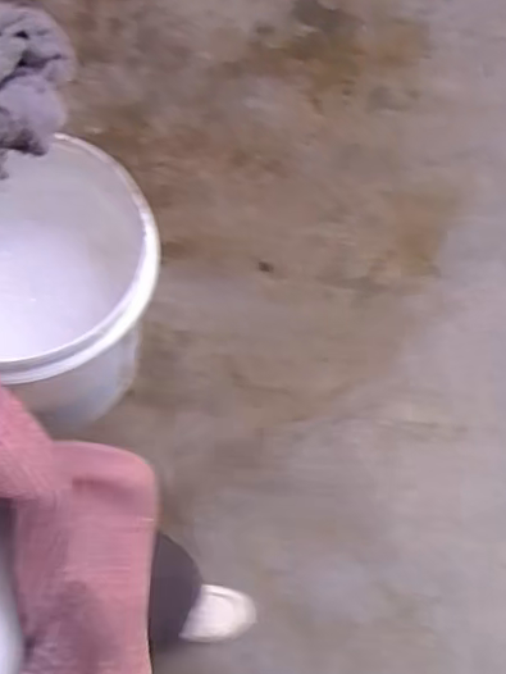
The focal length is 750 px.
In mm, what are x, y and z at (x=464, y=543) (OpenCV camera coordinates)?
(388, 380, 1394)

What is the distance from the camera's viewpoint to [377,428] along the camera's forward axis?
1.497 m

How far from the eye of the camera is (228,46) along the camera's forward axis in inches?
77.14

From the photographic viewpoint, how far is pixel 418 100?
187.6 centimetres

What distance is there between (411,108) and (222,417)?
0.944 meters

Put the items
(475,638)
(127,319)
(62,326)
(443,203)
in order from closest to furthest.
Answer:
(127,319)
(62,326)
(475,638)
(443,203)

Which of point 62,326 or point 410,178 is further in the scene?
point 410,178

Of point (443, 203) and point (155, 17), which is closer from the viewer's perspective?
point (443, 203)

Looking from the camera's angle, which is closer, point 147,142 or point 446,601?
point 446,601

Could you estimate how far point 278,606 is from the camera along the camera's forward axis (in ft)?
4.452

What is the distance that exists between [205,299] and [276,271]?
17.6 centimetres

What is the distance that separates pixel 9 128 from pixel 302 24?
1714 millimetres

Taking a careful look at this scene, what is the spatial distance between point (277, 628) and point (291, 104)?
123.3cm

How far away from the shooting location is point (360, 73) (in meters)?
1.927

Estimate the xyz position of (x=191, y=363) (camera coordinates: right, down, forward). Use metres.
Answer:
(-0.129, 0.054, 1.557)

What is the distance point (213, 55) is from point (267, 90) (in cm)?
17.4

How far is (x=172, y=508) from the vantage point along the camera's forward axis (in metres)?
1.435

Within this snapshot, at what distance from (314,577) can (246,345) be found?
0.489 metres

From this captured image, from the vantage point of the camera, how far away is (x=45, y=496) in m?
0.274

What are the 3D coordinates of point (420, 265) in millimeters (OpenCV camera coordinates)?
(375, -160, 1680)

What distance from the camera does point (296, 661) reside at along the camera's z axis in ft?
4.294

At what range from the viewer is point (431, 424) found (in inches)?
59.07

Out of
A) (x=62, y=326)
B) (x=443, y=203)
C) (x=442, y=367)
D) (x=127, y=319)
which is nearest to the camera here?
(x=127, y=319)
